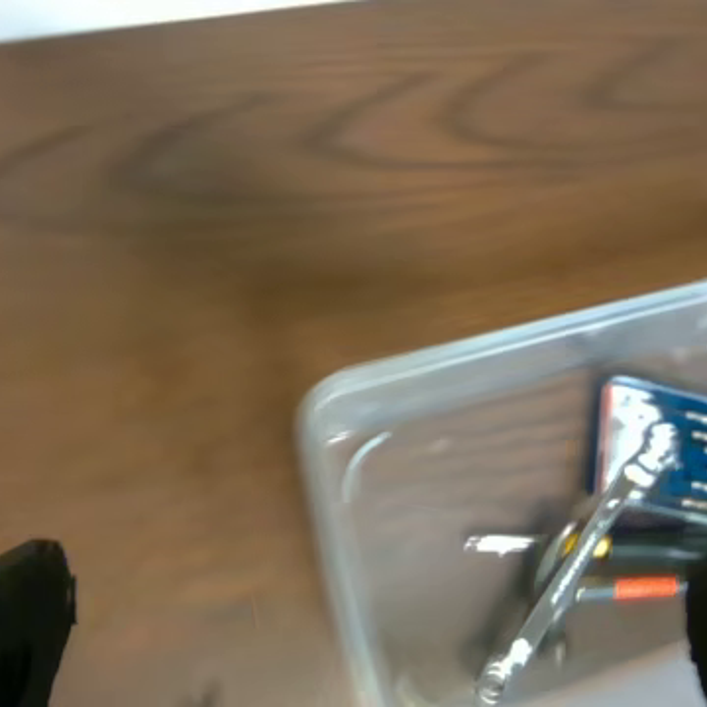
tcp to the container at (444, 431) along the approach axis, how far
0.229 m.
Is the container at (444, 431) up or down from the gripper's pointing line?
Down.
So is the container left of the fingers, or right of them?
Right.
